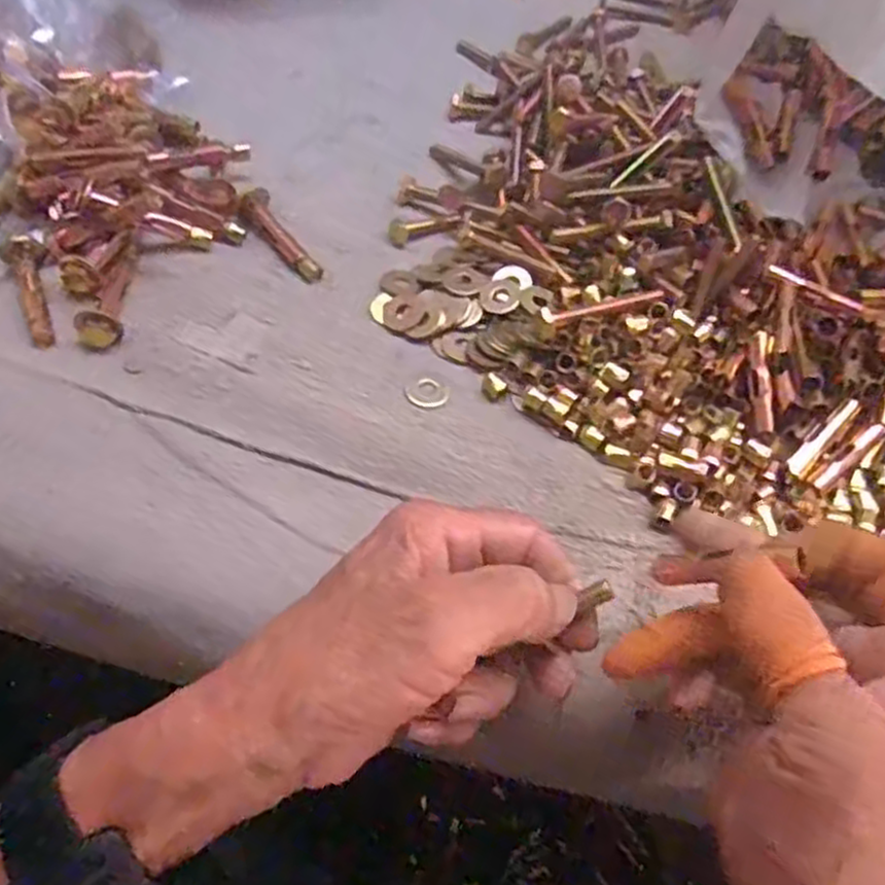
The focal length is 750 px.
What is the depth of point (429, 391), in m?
0.344
